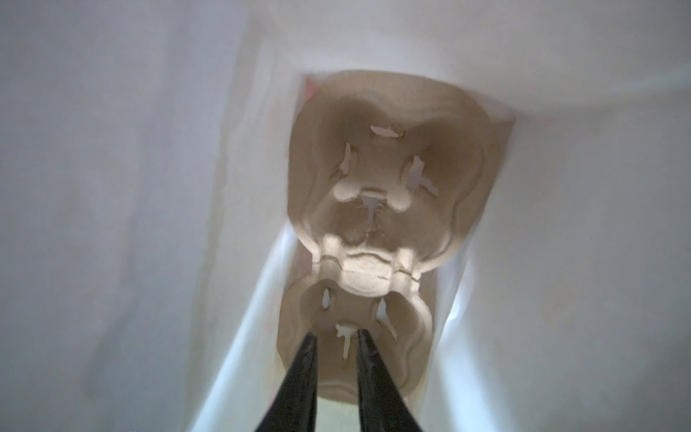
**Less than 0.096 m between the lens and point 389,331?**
no

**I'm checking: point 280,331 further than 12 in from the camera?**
no

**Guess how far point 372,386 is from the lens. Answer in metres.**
It's roughly 0.066 m from the lens.

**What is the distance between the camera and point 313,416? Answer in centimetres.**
I'd say 8.2 cm.

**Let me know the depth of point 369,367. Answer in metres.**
Approximately 0.073 m.

